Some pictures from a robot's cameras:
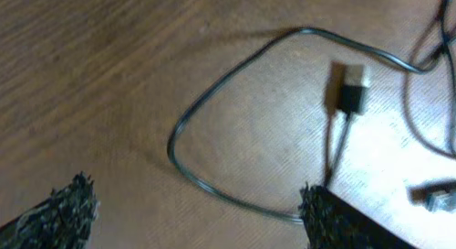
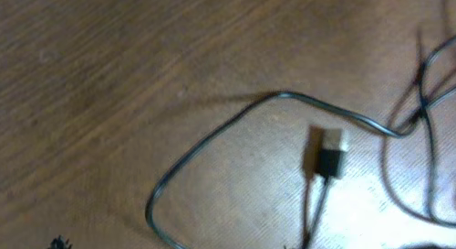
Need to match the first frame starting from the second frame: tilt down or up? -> down
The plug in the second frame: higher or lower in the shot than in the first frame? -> lower
